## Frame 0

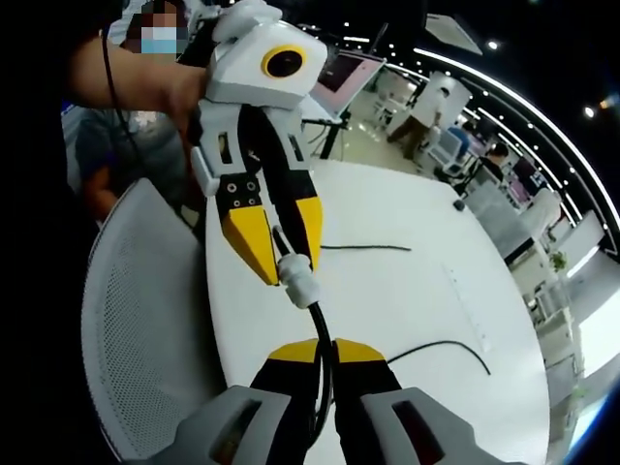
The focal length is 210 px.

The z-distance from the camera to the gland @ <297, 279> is 11.4 centimeters.
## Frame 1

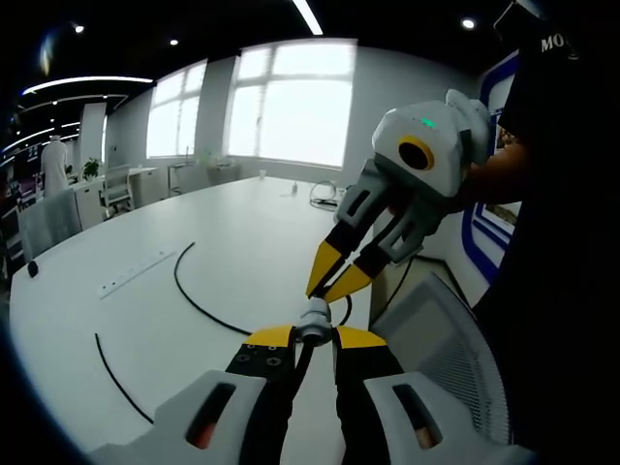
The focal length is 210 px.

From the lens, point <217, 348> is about 28.0 centimeters away.
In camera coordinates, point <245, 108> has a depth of 242.0 centimeters.
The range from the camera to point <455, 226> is 213.0 centimeters.
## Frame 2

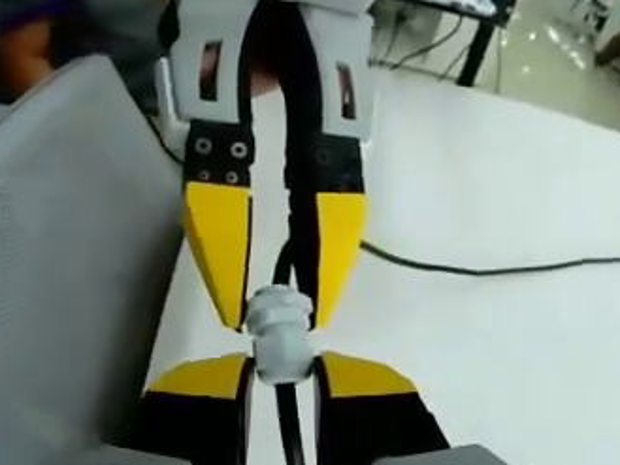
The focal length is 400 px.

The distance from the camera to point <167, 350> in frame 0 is 18.3 centimeters.
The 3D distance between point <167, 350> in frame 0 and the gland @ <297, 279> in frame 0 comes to 23.2 centimeters.
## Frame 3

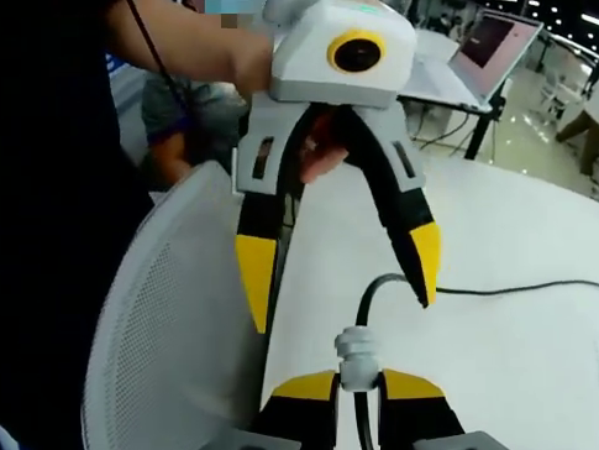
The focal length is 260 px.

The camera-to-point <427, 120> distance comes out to 195.2 centimeters.
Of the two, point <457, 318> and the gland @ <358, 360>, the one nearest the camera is the gland @ <358, 360>.
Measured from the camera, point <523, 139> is 209.3 centimeters away.
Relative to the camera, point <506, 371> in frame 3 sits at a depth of 22.5 centimeters.
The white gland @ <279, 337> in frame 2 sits 11.9 centimeters from the camera.
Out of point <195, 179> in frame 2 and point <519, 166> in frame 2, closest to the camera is point <195, 179> in frame 2.
